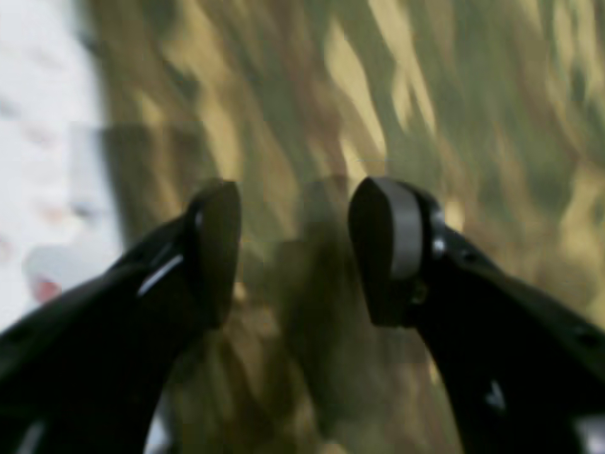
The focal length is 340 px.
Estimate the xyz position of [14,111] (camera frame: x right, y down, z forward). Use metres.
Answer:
(-0.106, -0.042, 0.127)

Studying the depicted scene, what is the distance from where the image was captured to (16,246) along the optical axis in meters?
0.121

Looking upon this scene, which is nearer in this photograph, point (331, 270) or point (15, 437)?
point (15, 437)

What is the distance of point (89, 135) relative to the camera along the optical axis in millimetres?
128

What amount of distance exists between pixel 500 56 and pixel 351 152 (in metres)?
0.075

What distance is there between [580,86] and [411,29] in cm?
7.5

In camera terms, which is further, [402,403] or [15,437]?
[402,403]

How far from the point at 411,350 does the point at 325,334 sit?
0.106ft

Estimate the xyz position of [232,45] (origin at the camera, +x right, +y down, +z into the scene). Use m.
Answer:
(-0.027, -0.069, 0.132)

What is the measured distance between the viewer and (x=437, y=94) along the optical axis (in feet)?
0.443

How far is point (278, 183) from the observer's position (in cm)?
12.7

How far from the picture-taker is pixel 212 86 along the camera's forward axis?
5.12 inches

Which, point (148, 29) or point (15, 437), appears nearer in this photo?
point (15, 437)

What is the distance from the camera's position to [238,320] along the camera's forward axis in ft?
0.398

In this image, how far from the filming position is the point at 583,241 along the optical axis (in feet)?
0.434

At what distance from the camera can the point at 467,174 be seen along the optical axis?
132mm

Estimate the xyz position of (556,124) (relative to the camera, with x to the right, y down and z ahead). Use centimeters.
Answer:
(10.4, -4.2, 13.7)

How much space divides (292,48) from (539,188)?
0.112 metres

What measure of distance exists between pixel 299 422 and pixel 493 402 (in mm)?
73

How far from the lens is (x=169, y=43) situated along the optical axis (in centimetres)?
13.1

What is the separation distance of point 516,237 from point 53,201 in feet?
0.567
